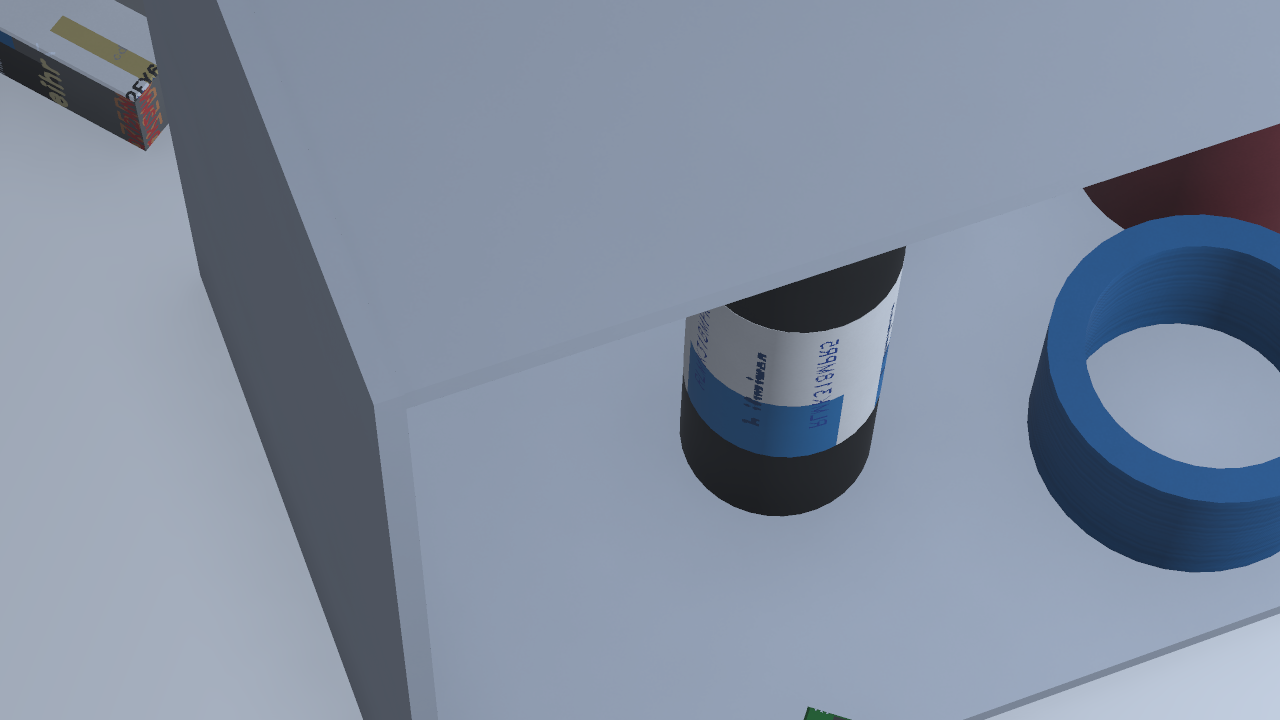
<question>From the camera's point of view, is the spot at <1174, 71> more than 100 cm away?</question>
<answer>no</answer>
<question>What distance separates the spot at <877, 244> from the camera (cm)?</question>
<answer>I'd say 65.6 cm.</answer>
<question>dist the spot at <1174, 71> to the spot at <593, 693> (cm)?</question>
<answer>My estimate is 33.3 cm.</answer>
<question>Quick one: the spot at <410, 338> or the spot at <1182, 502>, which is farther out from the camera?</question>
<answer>Looks like the spot at <1182, 502>.</answer>
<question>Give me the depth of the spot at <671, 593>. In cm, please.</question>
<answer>Approximately 95.4 cm.</answer>
